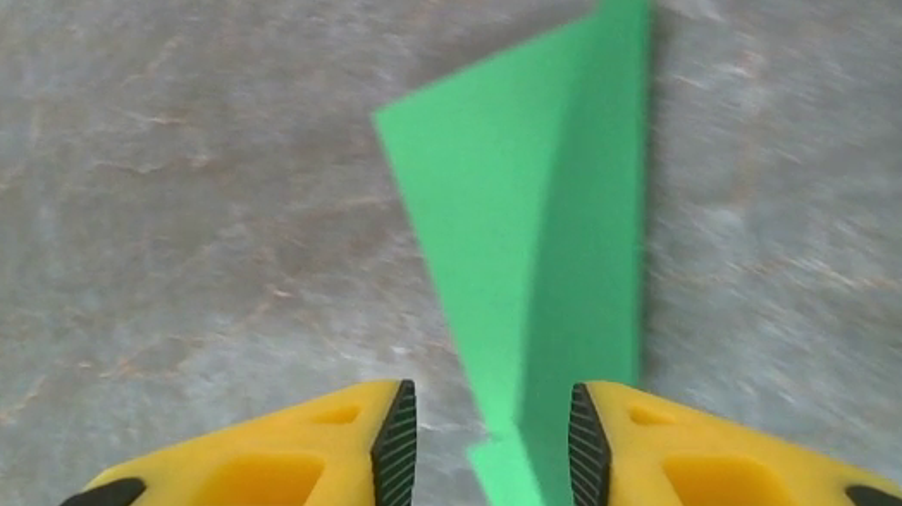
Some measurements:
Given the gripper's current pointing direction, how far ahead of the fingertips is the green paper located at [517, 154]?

0.103 m more.

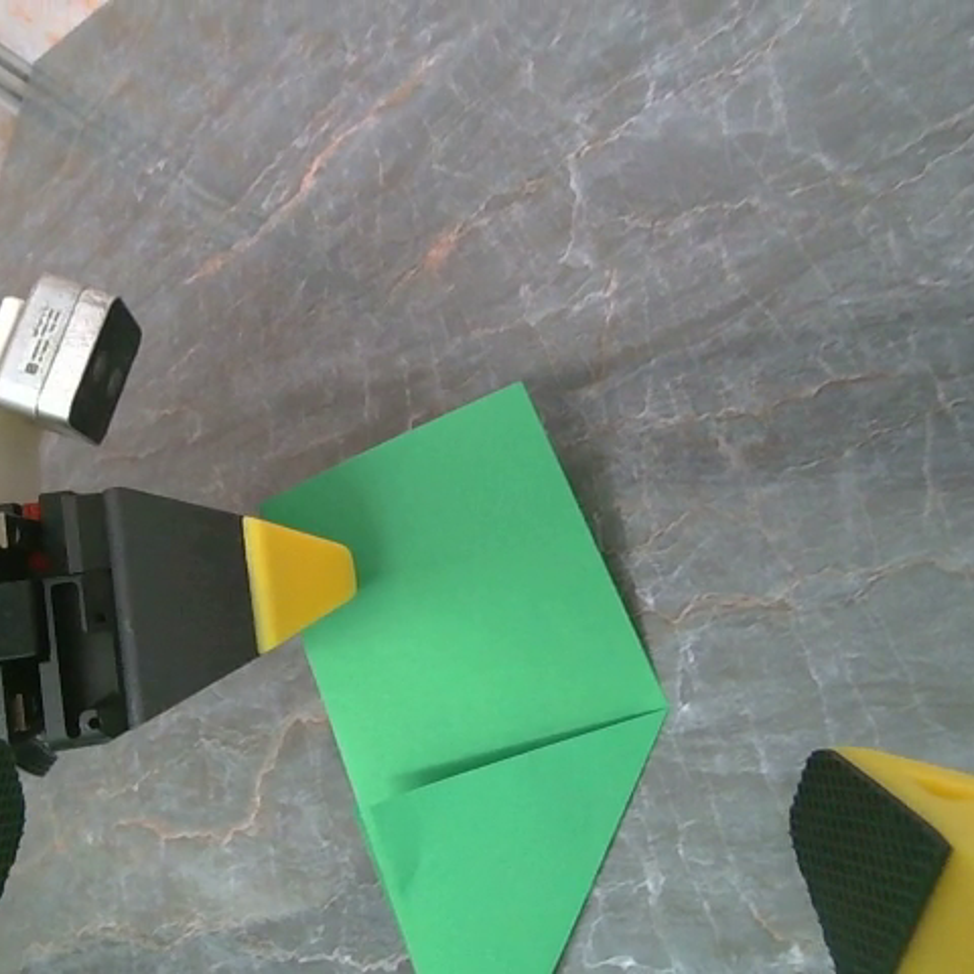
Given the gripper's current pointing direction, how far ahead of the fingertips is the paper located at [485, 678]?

0.120 m more.

